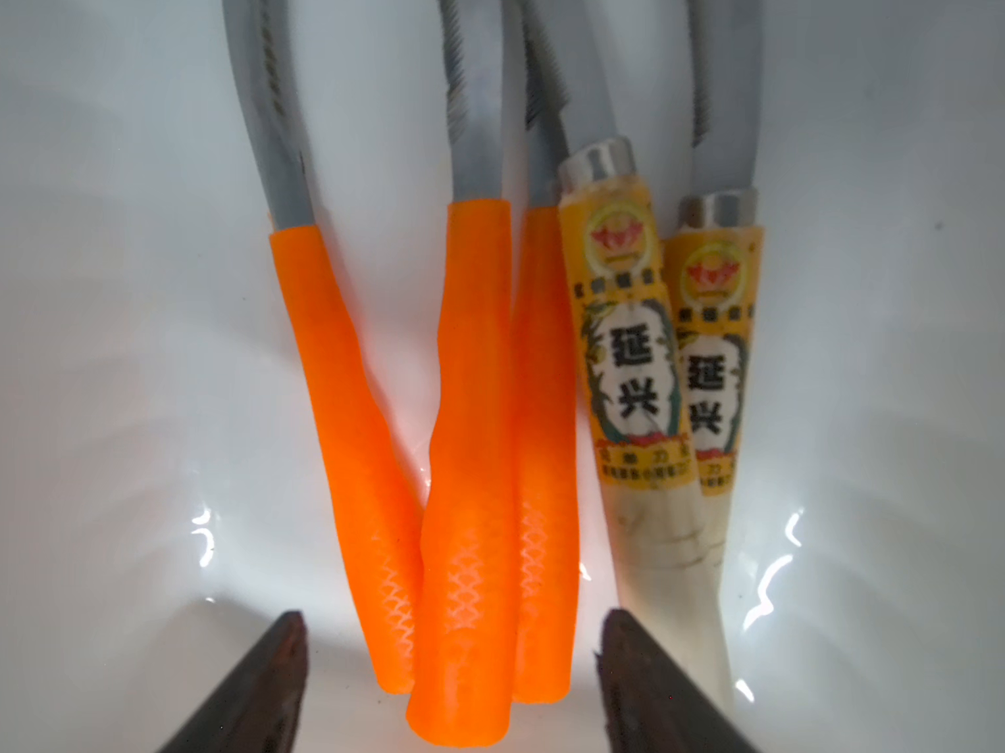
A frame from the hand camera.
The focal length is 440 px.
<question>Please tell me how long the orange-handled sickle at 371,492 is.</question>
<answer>About 132 mm, I think.</answer>
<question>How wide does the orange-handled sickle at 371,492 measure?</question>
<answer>Something like 21 mm.</answer>
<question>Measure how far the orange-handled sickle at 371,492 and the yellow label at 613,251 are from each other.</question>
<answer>About 91 mm, straight-line.</answer>
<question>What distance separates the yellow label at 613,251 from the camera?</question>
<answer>101 mm.</answer>
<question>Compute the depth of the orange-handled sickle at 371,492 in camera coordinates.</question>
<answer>134 mm or so.</answer>
